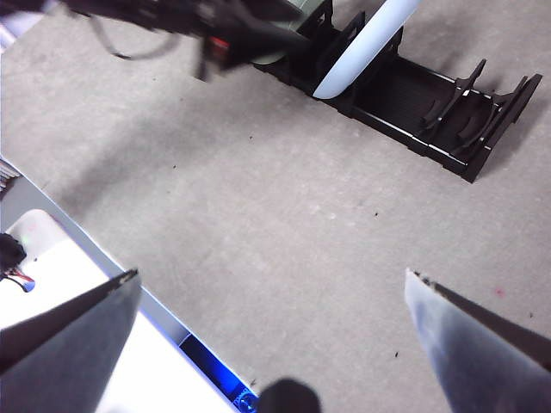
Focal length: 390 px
Q1. What's the end-effector-frame vertical offset between the gripper's line and the blue plate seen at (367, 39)?
A1. Approximately 0.086 meters up.

Q2. Tell me how much farther the gripper must advance to line up with the blue plate.
A2. Roughly 0.295 meters.

Q3. Relative to where the hand is now, is the blue plate left or right?
A3. For the blue plate, it's right.

